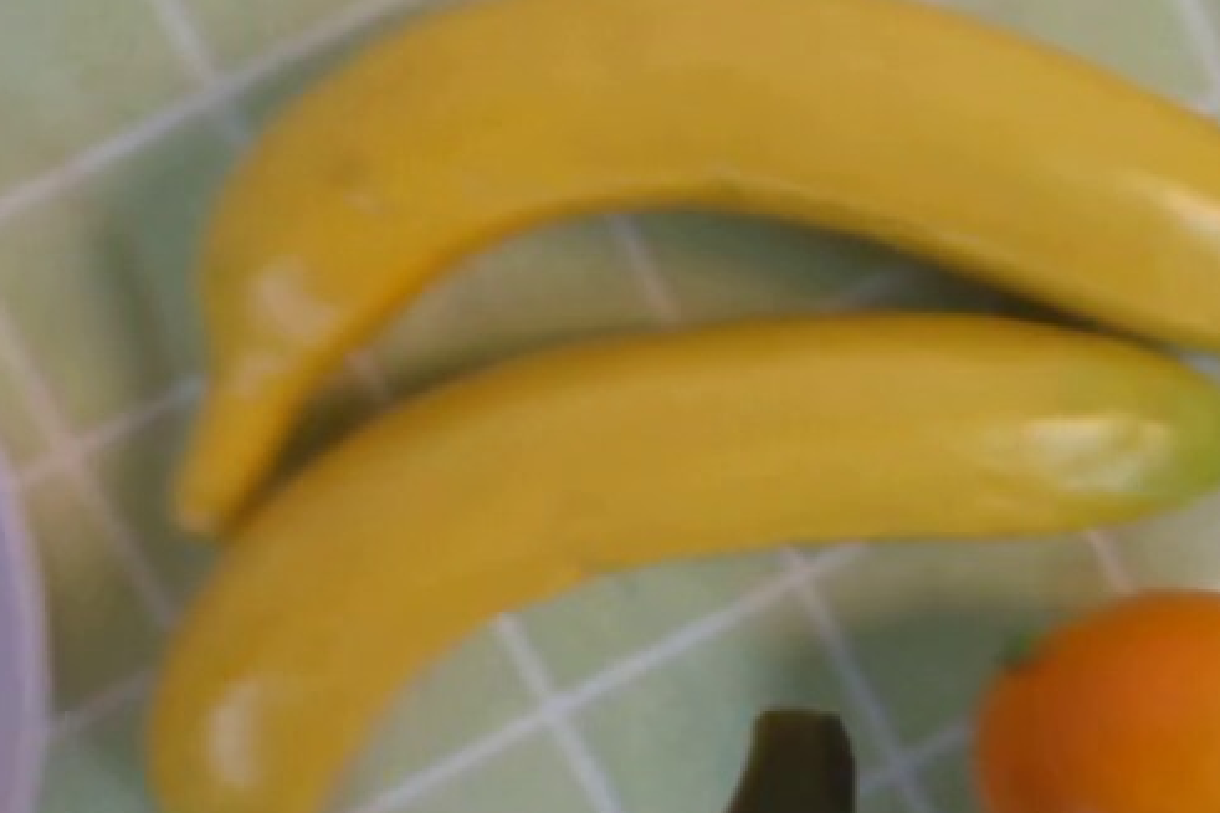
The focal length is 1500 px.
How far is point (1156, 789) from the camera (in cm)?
21.1
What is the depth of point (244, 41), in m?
0.245
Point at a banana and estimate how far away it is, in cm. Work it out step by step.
Pixel: (567, 466)
Edge pixels: (155, 795), (1034, 325)
Apparent size = √((1034 - 155)² + (795 - 325)²) = 997 px
Actual size ≈ 14.9 cm
Distance from the camera = focal length × actual size / apparent size = 1500 × 14.9 / 997 = 22.4 cm
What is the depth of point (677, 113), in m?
0.212
